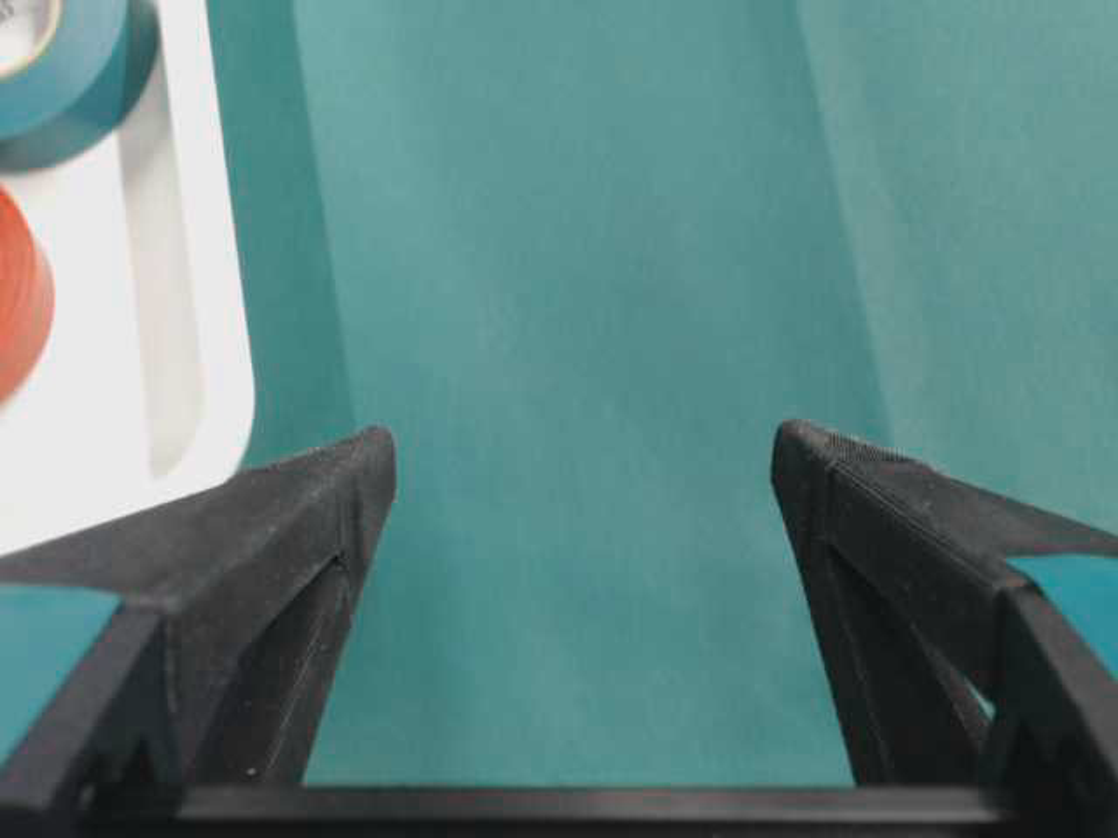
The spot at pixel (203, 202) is 0.04 m above the table.
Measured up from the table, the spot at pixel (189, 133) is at 0.04 m.
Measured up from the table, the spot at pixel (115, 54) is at 0.02 m.
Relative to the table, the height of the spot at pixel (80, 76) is 0.02 m.
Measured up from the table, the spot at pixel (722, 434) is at 0.00 m.
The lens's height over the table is 0.26 m.
